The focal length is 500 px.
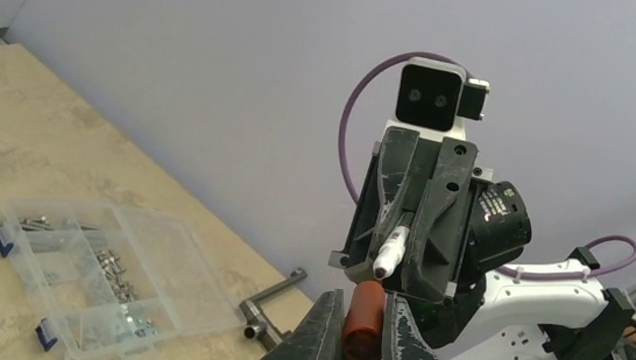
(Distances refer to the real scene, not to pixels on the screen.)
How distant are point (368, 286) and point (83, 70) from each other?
85.4 cm

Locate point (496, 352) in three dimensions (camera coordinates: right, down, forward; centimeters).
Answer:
(21.3, 20.6, 56.1)

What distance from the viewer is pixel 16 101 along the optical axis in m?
0.77

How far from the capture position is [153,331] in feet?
1.96

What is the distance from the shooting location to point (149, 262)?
0.70 meters

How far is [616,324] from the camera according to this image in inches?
19.02

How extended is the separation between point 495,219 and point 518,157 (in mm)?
446

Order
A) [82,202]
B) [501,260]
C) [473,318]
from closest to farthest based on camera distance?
[501,260]
[473,318]
[82,202]

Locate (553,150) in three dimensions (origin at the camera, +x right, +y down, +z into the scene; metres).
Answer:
(0.370, -0.048, 0.748)

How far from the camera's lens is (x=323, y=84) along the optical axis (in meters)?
0.81

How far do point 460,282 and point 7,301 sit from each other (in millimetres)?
456

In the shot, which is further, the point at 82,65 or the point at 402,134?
the point at 82,65

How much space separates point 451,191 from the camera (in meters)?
0.28

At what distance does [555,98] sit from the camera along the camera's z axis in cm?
72.5

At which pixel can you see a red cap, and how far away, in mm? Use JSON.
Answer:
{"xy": [365, 322], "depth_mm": 128}

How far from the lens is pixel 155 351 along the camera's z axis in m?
0.62

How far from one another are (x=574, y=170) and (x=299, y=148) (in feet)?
1.47

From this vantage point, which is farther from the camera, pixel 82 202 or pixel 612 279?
pixel 612 279
